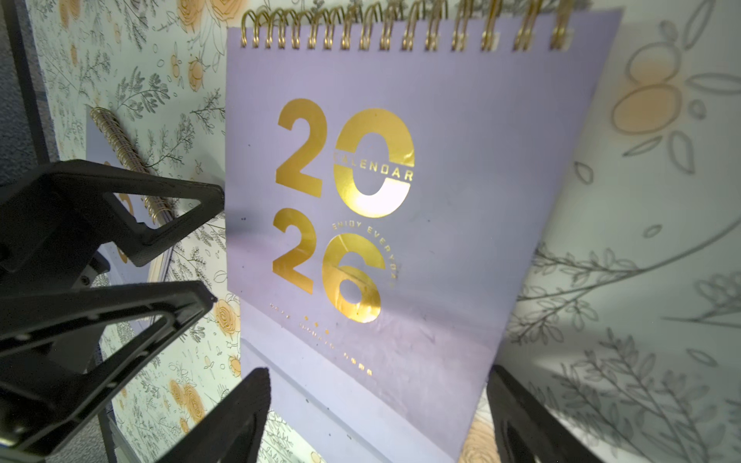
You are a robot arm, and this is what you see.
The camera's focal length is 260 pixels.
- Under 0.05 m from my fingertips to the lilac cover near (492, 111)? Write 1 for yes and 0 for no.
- 0
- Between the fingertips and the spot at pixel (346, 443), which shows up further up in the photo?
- the fingertips
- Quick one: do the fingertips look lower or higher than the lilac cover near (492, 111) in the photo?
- lower
